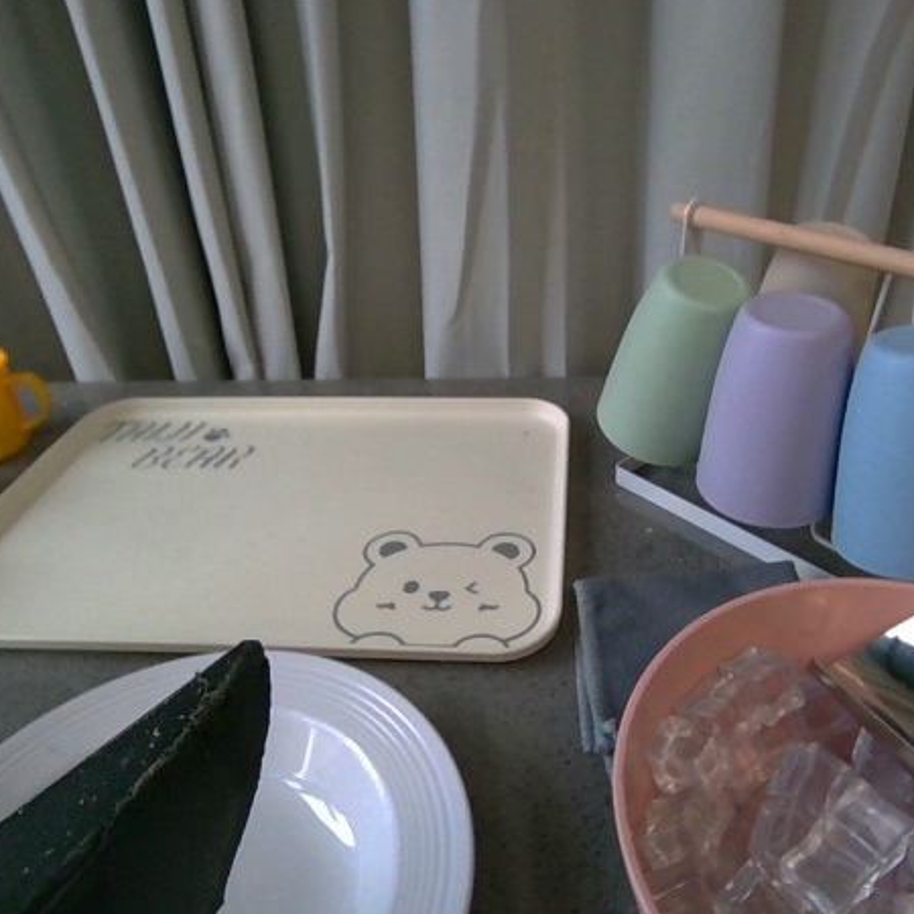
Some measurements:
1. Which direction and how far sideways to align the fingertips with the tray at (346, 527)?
left by 0.132 meters
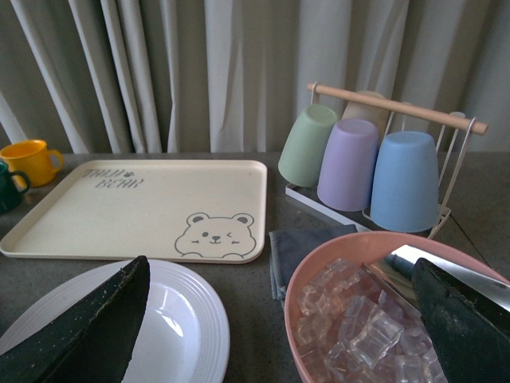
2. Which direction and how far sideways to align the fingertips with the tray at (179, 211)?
left by 0.132 meters
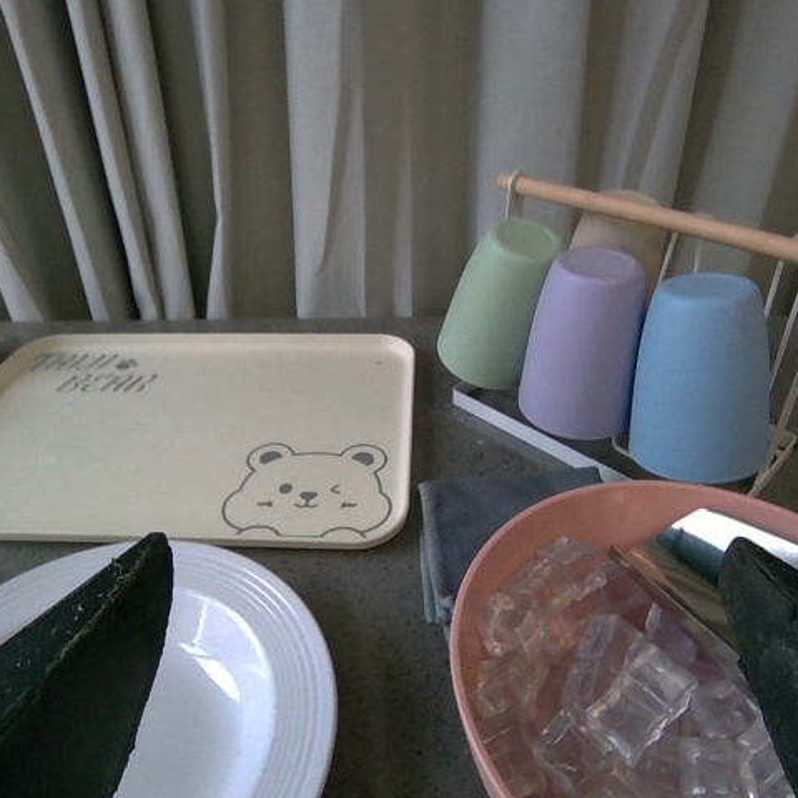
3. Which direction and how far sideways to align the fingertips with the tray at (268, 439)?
left by 0.106 meters
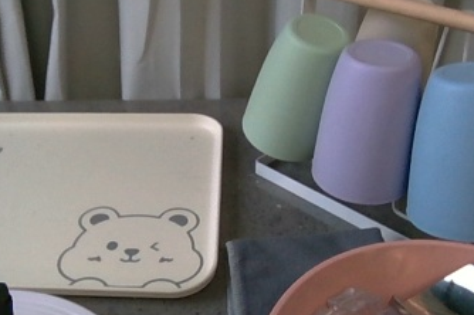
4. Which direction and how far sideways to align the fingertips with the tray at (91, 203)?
left by 0.108 meters
